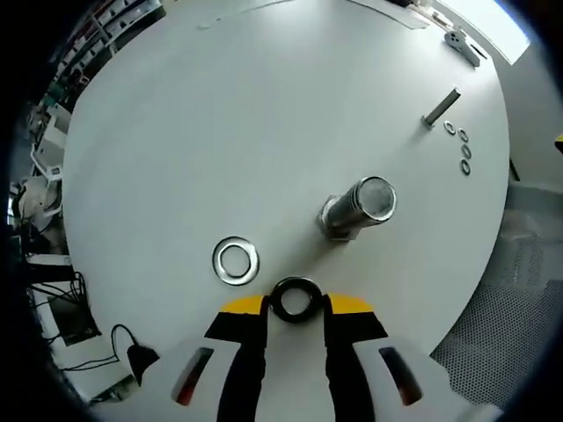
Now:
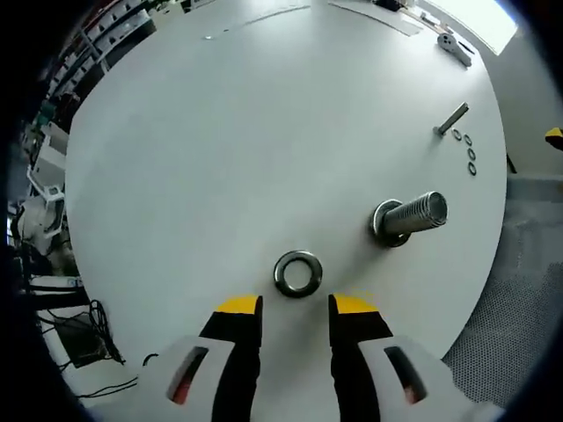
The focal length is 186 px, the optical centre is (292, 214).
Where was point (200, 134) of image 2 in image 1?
[173, 121]
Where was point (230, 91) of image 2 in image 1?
[207, 80]
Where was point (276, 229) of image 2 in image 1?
[220, 212]
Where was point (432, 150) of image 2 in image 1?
[417, 142]
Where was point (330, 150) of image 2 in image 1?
[287, 135]
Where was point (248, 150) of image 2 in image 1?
[209, 136]
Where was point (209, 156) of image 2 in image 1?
[177, 141]
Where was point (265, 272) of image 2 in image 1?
[206, 254]
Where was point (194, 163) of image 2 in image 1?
[164, 148]
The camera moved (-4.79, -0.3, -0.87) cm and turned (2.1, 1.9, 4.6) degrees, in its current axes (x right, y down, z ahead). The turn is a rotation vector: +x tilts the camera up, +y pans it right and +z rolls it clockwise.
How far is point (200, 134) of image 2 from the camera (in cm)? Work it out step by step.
Same point in image 1: (173, 121)
Lens distortion: too large to triangulate
Estimated depth ~ 16.4 cm
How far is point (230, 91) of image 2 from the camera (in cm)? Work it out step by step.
Same point in image 1: (207, 80)
Lens distortion: too large to triangulate
Estimated depth ~ 17.5 cm
